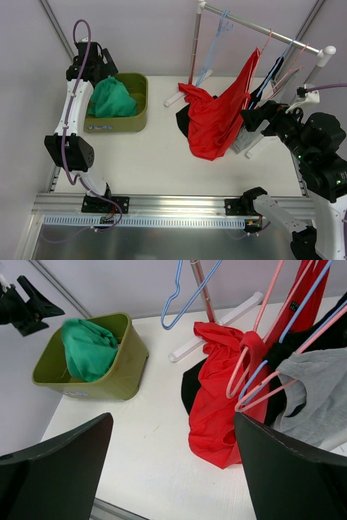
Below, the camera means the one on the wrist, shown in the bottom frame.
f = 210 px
Is the tool tip left of the gray shirt at (320, 396)? Yes or no?
=> Yes
Along the gripper's pointing direction, how far is the fingertip plane from the gray shirt at (320, 396)? Round it. Write numbers in words.
=> Twelve centimetres
